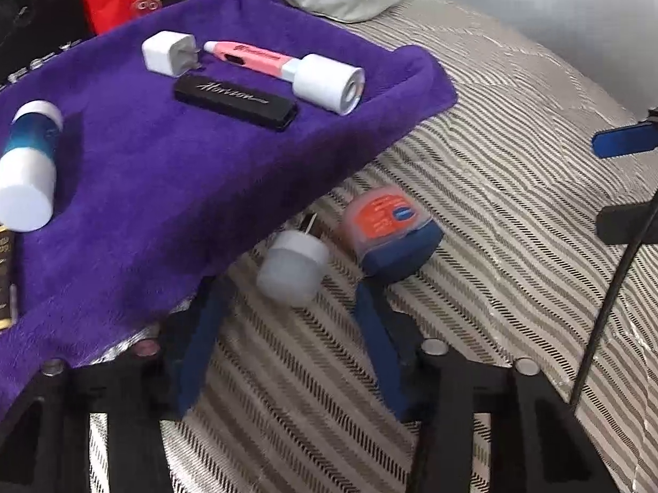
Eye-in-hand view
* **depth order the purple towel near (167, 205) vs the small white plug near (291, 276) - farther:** The purple towel.
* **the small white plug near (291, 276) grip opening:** 2.2 centimetres.
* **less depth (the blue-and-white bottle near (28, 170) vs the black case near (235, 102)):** The blue-and-white bottle.
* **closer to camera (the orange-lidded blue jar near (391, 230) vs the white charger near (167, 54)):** The orange-lidded blue jar.
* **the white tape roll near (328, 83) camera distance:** 16.4 centimetres.
